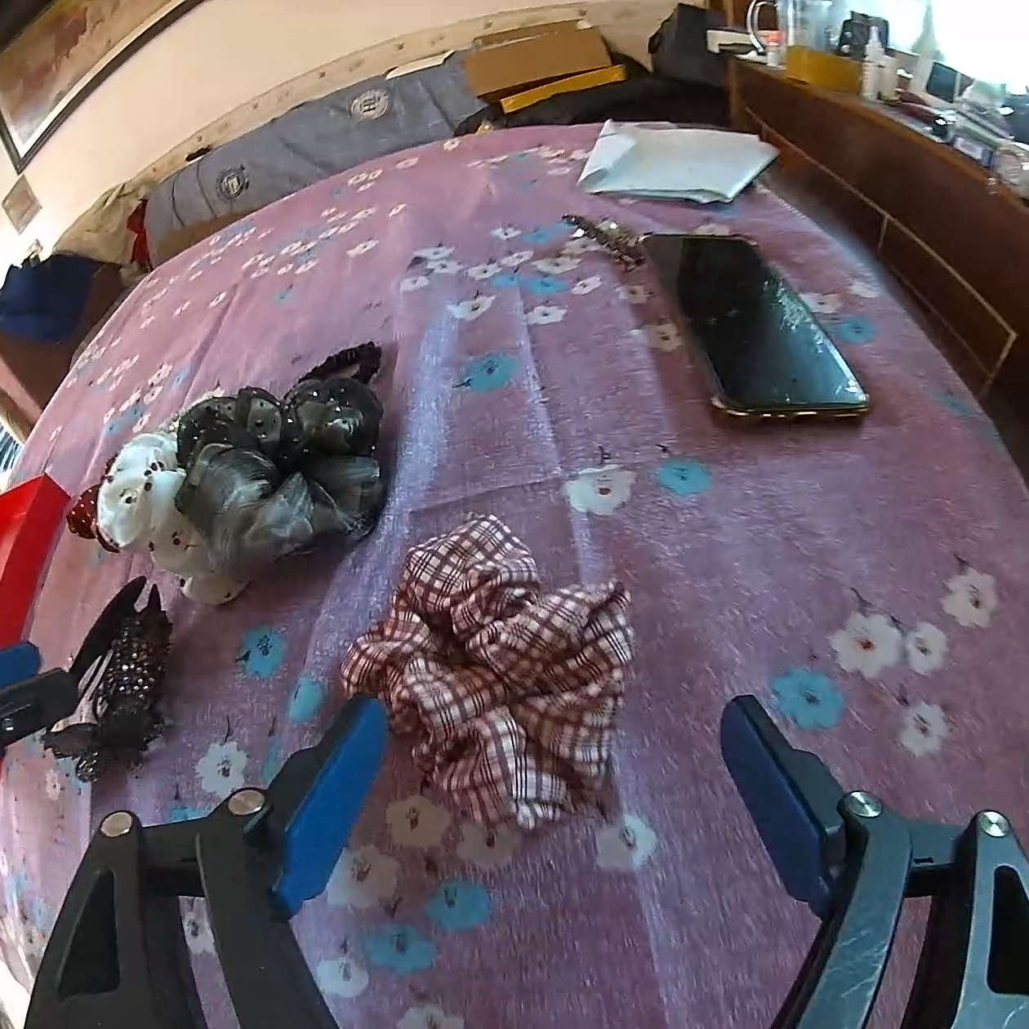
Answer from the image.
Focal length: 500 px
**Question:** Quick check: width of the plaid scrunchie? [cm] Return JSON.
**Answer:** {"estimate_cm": 7.7}

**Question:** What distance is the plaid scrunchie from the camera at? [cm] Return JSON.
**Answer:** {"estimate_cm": 13.0}

